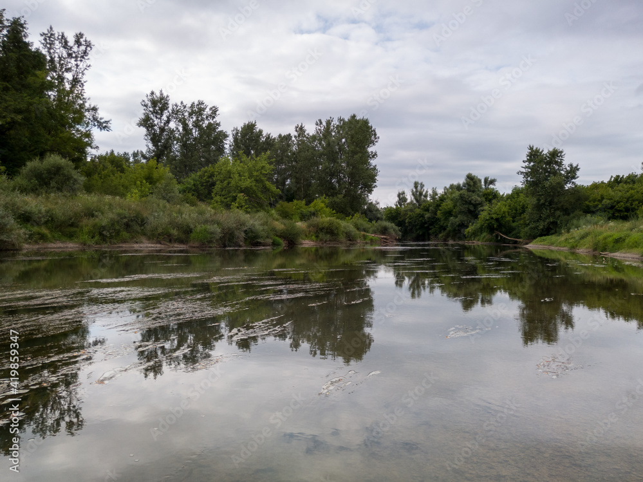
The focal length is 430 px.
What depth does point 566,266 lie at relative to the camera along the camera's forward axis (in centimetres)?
1799

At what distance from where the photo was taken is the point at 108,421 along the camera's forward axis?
338 centimetres

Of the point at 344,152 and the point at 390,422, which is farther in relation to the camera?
the point at 344,152

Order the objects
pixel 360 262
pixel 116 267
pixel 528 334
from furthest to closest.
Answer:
pixel 360 262 > pixel 116 267 > pixel 528 334

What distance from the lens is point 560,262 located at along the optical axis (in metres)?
19.9

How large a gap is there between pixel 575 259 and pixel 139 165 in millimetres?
41965

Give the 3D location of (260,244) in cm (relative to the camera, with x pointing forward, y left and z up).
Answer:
(3360, 477, -30)

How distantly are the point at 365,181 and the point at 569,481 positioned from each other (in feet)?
181

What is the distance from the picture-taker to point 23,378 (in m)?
4.12

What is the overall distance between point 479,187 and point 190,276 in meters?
62.9

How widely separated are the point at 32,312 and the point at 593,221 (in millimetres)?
37017

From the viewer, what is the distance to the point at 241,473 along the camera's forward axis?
2704 millimetres

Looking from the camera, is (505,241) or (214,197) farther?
(505,241)

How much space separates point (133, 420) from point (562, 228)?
4158cm

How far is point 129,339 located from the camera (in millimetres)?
5596

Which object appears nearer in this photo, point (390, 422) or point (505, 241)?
point (390, 422)

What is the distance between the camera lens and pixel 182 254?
867 inches

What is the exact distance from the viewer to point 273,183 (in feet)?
221

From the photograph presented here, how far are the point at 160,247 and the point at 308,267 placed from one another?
13983mm

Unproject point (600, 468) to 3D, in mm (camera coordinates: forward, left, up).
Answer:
(2794, -1832, -1494)

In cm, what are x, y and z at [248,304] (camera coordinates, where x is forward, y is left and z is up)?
(827, 141, -122)

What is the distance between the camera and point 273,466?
2795mm

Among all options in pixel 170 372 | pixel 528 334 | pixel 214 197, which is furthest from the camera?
pixel 214 197
